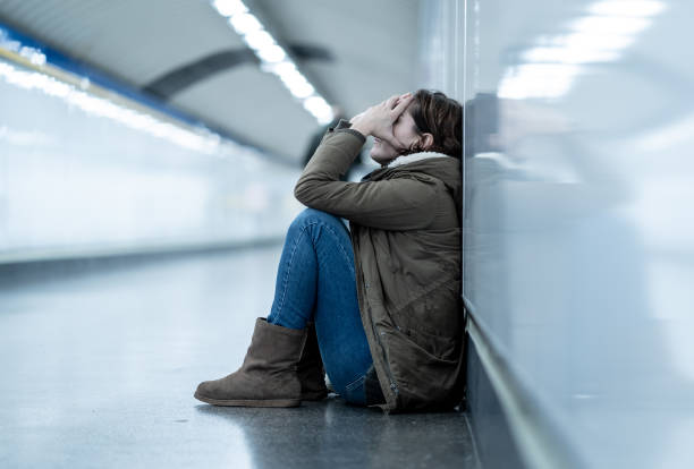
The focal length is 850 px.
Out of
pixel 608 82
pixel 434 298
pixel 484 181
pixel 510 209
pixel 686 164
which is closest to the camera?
pixel 686 164

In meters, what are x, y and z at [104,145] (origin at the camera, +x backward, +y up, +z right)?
(-17.44, 1.83, -4.97)

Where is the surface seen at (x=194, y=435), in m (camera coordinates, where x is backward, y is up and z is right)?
(-2.97, -0.70, -0.53)

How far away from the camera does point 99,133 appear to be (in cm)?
1712

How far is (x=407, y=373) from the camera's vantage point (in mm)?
3098

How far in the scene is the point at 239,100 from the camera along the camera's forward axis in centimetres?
2556

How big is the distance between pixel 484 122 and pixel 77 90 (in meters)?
14.7

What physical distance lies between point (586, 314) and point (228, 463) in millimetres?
1675

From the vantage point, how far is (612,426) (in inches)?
39.4

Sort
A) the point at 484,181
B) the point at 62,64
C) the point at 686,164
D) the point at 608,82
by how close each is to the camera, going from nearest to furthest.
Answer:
the point at 686,164, the point at 608,82, the point at 484,181, the point at 62,64

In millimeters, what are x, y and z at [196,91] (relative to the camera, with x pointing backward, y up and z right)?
(-22406, 3782, -3961)

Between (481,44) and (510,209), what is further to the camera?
(481,44)

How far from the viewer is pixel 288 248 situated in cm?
327

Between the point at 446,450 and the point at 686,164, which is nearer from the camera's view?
the point at 686,164

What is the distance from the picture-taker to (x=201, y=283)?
1221 centimetres

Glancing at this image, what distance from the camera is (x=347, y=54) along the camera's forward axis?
65.4 ft

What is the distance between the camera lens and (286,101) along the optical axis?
2706 cm

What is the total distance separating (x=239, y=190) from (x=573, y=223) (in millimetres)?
30441

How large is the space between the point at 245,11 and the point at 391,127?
12030mm

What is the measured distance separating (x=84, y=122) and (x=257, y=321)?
14105mm

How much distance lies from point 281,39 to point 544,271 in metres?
17.1

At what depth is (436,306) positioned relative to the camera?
10.6 feet

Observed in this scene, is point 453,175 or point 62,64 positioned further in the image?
point 62,64
